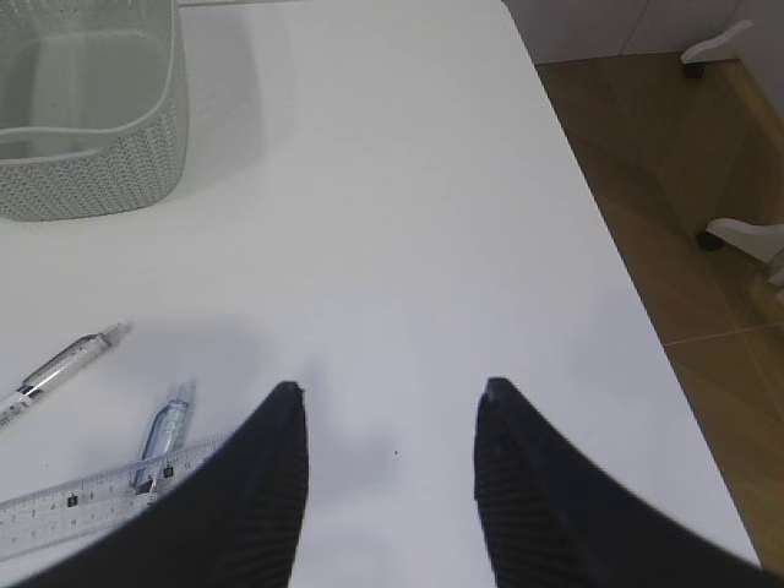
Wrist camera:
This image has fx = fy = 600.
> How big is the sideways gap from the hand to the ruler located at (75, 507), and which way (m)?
0.160m to the left, more or less.
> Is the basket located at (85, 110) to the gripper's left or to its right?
left
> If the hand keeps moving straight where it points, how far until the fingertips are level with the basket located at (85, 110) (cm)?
About 36.0cm along the axis.
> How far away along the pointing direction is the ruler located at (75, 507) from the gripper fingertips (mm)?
Close to 140mm.
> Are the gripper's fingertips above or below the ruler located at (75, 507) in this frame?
In the frame, the gripper's fingertips are above the ruler located at (75, 507).
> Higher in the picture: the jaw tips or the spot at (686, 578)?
In the picture, the jaw tips appear higher than the spot at (686, 578).
